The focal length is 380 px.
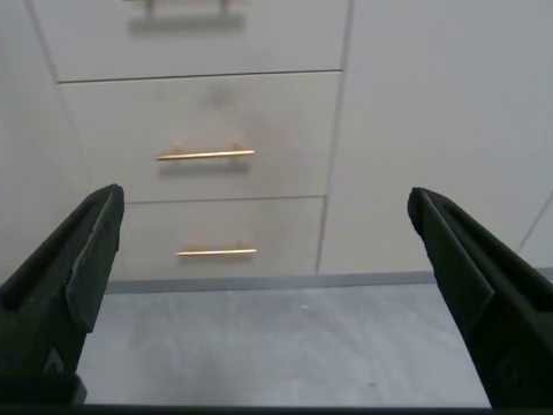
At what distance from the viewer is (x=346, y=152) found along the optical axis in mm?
635

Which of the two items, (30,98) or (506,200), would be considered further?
(506,200)

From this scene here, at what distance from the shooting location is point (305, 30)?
49.7 centimetres

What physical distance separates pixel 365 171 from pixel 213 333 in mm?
421

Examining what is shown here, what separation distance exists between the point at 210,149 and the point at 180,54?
0.158 metres

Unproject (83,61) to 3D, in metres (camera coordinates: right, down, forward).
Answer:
(-0.264, -0.200, 0.490)

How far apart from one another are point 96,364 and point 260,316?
328 millimetres

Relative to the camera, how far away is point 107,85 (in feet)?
1.695

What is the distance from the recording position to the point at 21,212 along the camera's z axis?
26.07 inches

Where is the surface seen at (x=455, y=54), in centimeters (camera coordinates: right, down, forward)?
(24.6, -21.1, 54.0)

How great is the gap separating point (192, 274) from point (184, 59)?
48.4 cm

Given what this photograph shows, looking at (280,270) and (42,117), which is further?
(280,270)

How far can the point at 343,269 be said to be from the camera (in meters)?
0.854

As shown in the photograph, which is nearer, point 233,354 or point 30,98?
point 30,98

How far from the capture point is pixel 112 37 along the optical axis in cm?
47.4

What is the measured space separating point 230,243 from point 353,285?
0.285 metres

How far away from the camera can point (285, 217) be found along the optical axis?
2.380ft

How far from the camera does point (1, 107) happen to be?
523mm

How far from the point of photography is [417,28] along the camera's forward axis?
51.1cm

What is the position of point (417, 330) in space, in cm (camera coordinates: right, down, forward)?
(27.4, 24.1, 76.3)

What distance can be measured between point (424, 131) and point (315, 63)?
21.9cm
